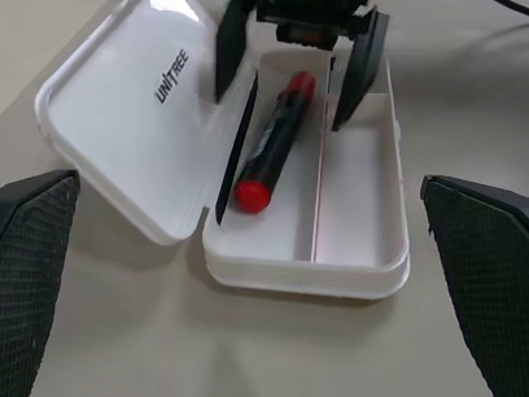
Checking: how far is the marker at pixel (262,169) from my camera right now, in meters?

0.252

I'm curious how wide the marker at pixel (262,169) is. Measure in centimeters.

1.7

